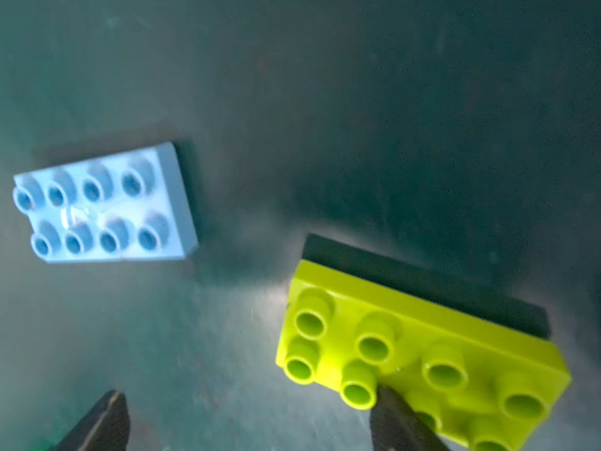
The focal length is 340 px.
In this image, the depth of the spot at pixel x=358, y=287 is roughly 0.094 meters.
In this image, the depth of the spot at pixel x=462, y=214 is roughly 0.091 meters.
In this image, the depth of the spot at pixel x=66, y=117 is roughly 0.107 meters.
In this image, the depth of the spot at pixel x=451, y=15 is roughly 0.078 meters.
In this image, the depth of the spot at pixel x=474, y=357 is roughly 0.090 meters.
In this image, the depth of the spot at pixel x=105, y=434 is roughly 0.079 meters.
